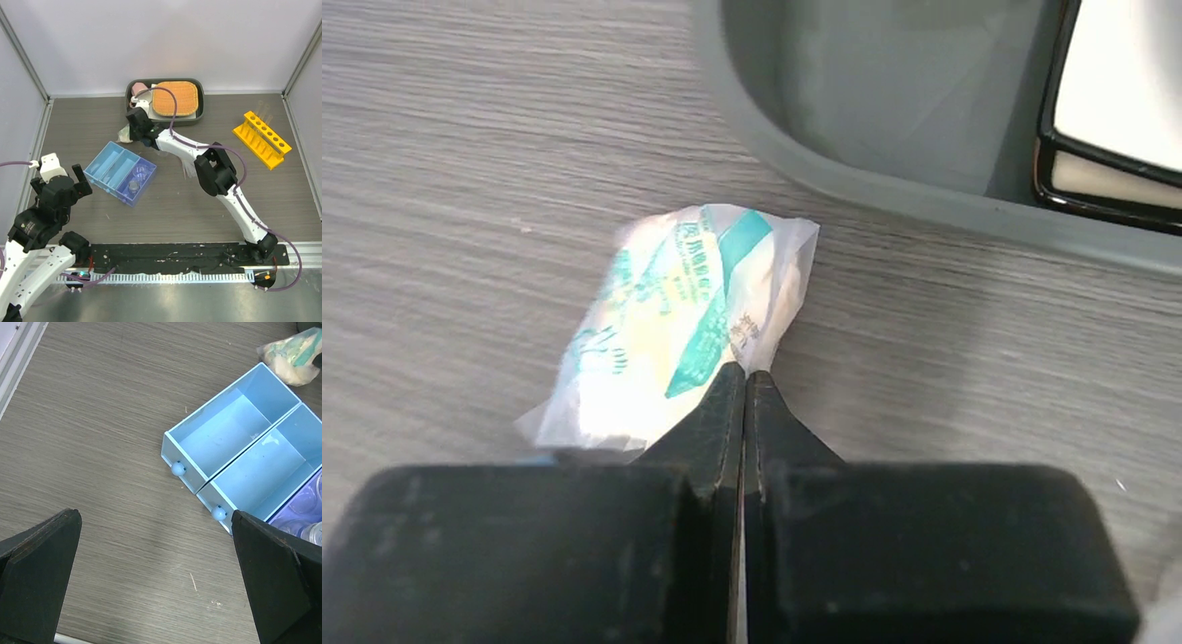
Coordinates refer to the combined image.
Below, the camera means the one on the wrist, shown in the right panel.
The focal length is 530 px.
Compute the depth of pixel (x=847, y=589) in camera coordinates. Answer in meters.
Depth: 0.029 m.
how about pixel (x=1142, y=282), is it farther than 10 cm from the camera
Yes.
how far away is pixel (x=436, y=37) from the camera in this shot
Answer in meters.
It's 0.239 m away.
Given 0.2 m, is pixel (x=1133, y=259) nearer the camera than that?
Yes.
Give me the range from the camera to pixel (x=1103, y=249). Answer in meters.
I'd say 0.114 m.
